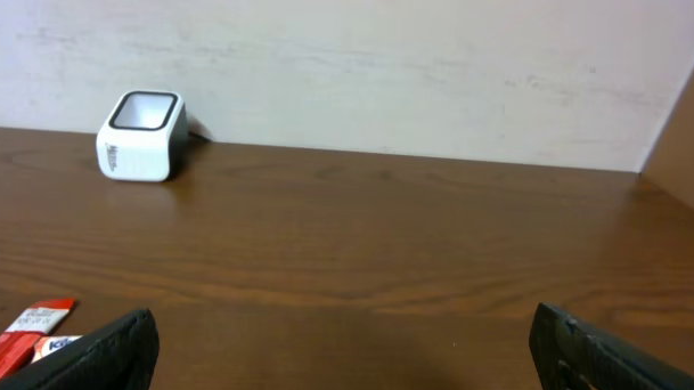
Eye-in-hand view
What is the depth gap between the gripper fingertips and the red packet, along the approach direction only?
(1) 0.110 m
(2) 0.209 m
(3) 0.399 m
1
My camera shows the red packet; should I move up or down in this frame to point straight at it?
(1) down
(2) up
1
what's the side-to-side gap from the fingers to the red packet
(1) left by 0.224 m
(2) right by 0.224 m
1
